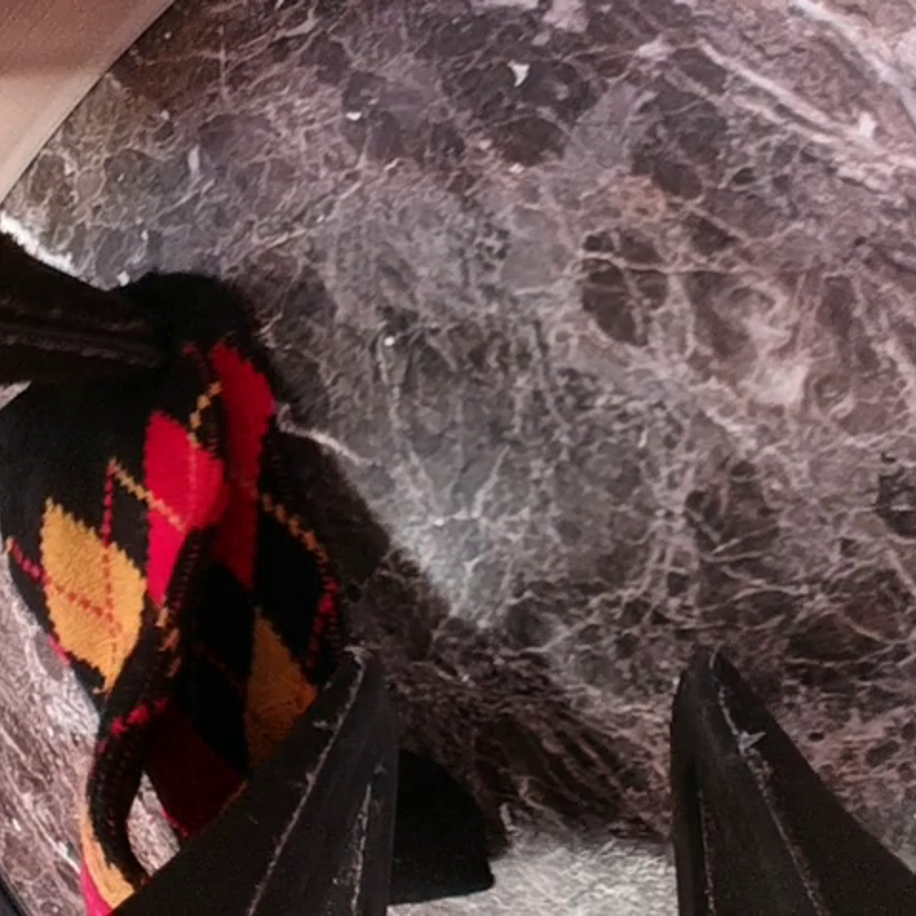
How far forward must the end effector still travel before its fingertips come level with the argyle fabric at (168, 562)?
0.030 m
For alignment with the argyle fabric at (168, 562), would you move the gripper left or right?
left
